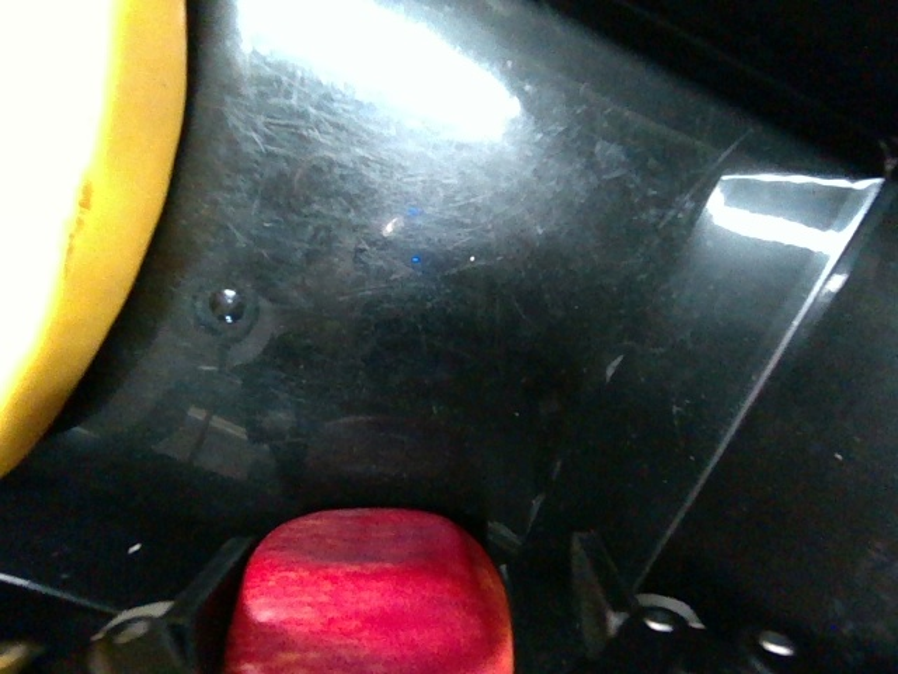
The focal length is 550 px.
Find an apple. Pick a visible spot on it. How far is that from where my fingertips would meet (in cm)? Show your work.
Where the fingertips would meet: at (419, 548), depth ≈ 16.4 cm
Apple: at (369, 590), depth ≈ 12.5 cm
Ahead = object depth - fingertip depth = 12.5 - 16.4 = -3.9 cm
Right of the fingertips ≈ -0.9 cm
Down from the fingertips ≈ -0.5 cm
Total distance = √(ahead² + right² + down²) = √((-3.9)² + (-0.9)² + (-0.5)²) = 4.0 cm
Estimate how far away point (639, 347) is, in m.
0.157
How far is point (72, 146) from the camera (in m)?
0.104
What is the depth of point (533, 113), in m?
0.138
